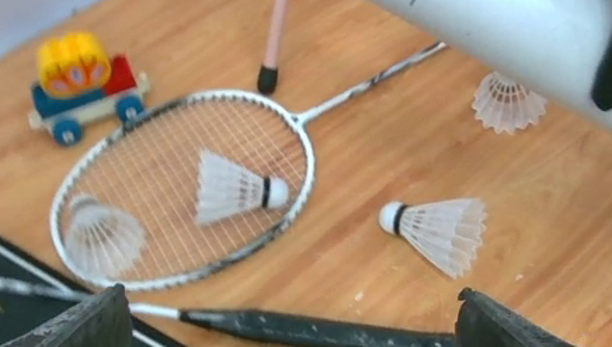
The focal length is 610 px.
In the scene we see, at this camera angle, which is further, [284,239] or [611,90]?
[284,239]

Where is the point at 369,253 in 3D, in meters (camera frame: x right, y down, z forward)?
(0.052, 0.066, 0.492)

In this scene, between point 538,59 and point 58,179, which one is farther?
point 58,179

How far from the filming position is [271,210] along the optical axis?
0.522 m

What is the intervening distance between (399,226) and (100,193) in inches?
10.69

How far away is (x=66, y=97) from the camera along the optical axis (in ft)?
1.867

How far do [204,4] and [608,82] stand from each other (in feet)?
1.666

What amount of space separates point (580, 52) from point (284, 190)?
0.874ft

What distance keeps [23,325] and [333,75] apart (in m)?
0.367

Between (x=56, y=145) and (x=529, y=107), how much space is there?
45.4 centimetres

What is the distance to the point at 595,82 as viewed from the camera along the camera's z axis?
30.7 cm

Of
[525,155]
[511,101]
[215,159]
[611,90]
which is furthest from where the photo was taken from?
[511,101]

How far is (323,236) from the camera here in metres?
0.506

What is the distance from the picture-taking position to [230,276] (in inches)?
19.29

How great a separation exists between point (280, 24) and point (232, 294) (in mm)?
261

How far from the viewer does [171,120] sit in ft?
1.964

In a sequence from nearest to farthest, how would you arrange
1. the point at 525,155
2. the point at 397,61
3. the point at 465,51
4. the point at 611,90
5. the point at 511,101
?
the point at 611,90 → the point at 465,51 → the point at 525,155 → the point at 511,101 → the point at 397,61

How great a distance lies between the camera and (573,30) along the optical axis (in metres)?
0.301

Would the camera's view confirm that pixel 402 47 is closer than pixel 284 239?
No

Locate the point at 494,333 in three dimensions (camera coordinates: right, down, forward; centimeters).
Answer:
(3.8, 3.2, 12.0)

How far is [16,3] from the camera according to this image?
2.267 feet

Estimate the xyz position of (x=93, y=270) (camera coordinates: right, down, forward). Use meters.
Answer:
(-0.173, 0.079, 0.487)

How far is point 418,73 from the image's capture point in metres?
0.615
